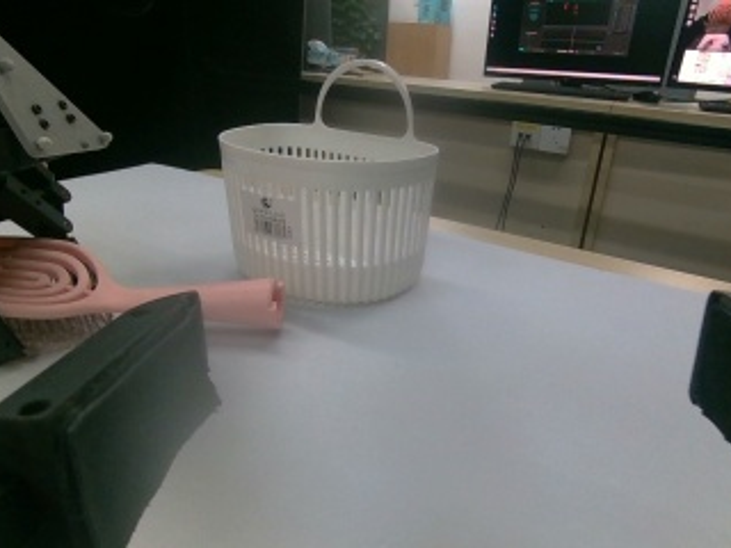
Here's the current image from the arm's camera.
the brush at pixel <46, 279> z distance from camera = 29.7cm
